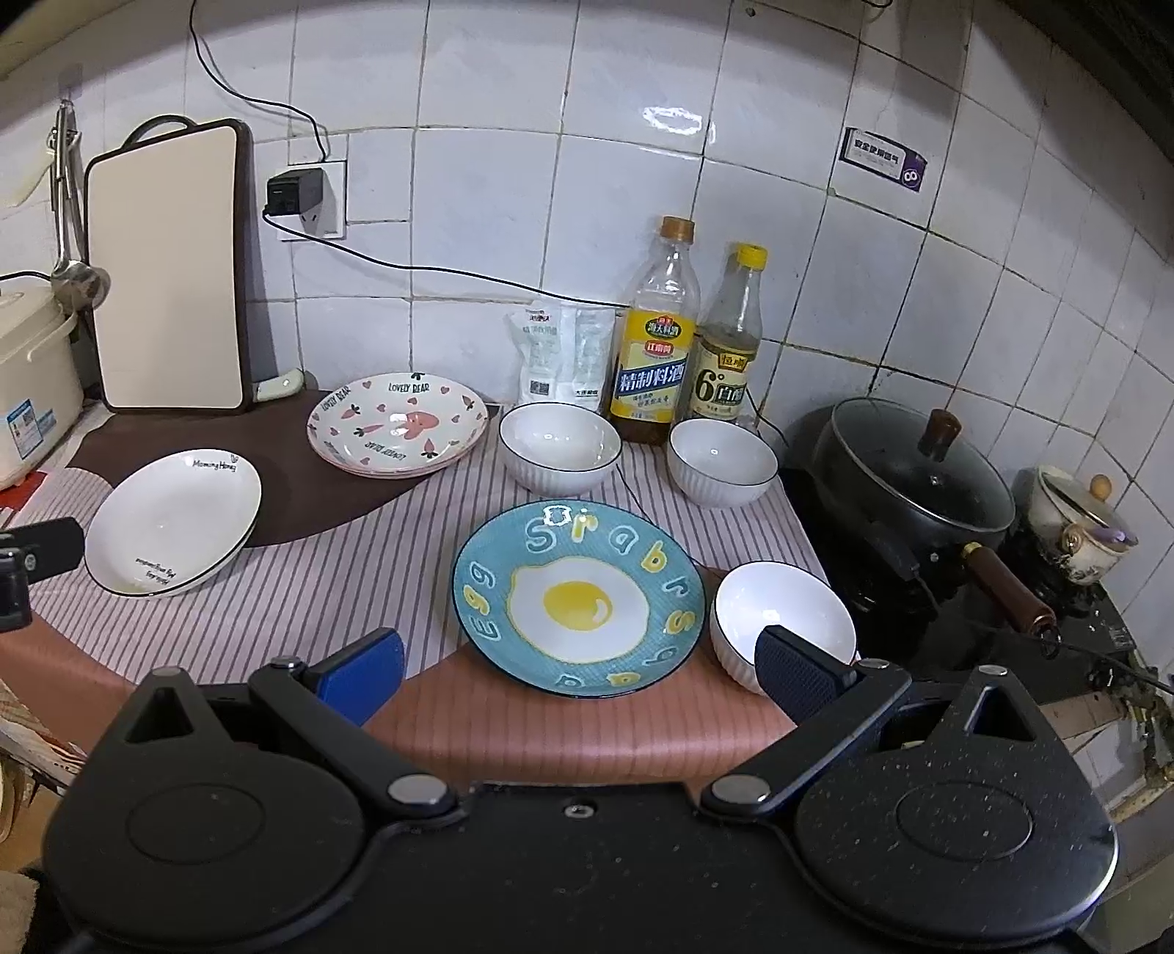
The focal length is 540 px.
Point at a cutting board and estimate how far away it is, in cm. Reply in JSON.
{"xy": [165, 200], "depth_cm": 42.9}
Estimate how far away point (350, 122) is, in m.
0.44
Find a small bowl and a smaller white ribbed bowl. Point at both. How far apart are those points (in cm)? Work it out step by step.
Small bowl: at (560, 448), depth ~ 56.9 cm
Smaller white ribbed bowl: at (764, 594), depth ~ 43.0 cm
Gap in the image plane ~ 21.9 cm
Depth gap = 56.9 - 43.0 = 13.9 cm
Distance = sqrt(gap in the image plane**2 + depth gap**2) = sqrt(21.9**2 + 13.9**2) = 25.9 cm
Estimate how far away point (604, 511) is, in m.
0.50
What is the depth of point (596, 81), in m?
0.43
